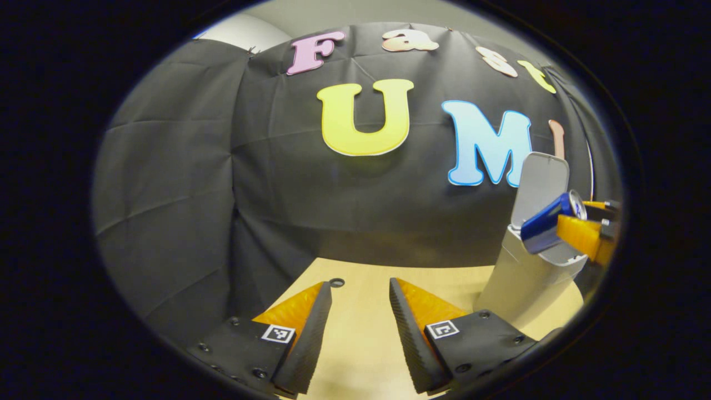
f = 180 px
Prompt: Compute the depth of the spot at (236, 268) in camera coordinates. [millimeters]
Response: Relative to the camera, the spot at (236, 268) sits at a depth of 779 mm.

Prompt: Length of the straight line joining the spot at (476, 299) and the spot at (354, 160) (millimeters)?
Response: Measured point to point, the spot at (476, 299) and the spot at (354, 160) are 719 mm apart.

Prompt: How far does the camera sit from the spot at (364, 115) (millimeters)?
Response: From the lens, the spot at (364, 115) is about 548 mm away.

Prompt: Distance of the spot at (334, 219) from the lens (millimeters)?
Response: By my estimate, the spot at (334, 219) is 667 mm from the camera.

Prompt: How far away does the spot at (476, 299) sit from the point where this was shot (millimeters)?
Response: In this image, the depth of the spot at (476, 299) is roughly 428 mm.

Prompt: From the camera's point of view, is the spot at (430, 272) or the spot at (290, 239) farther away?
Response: Depth comparison of the spot at (290, 239) and the spot at (430, 272): the farther is the spot at (290, 239).

